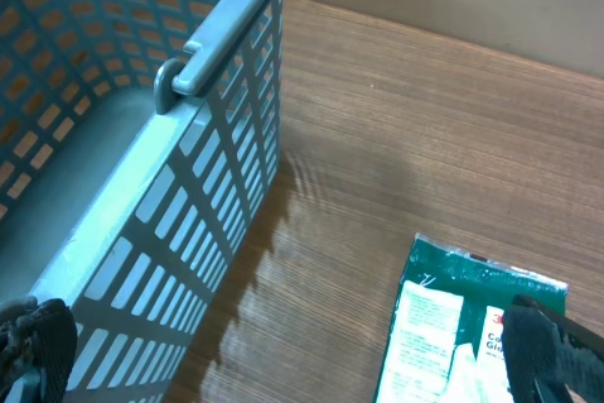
sideways alignment to the green packet = 15.1 cm right
measured fingertip distance to the basket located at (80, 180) = 38.9 cm
range to the green packet = 36.5 cm
